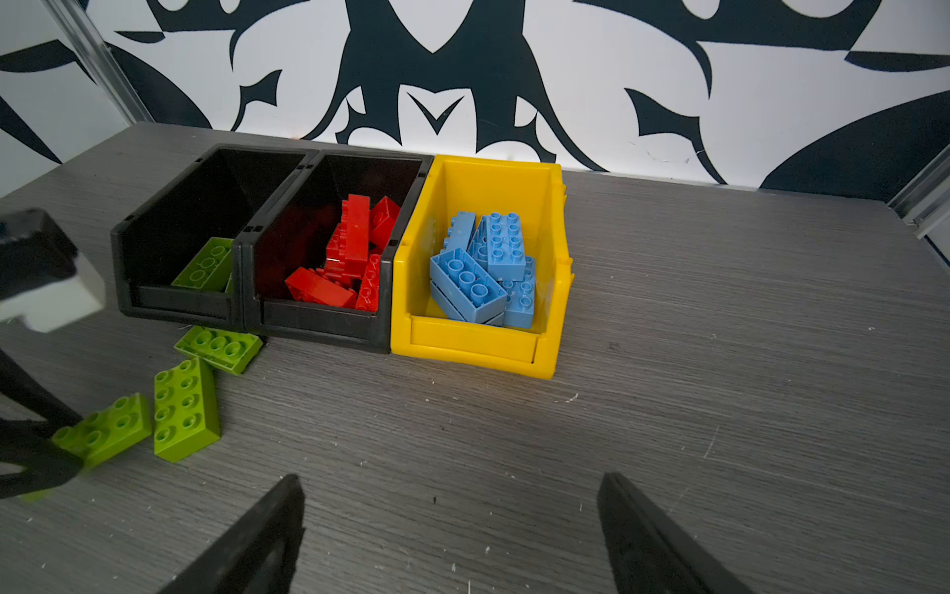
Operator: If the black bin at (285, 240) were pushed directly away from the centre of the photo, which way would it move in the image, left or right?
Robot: Left.
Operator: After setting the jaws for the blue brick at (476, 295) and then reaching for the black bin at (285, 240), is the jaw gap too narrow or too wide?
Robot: Too narrow.
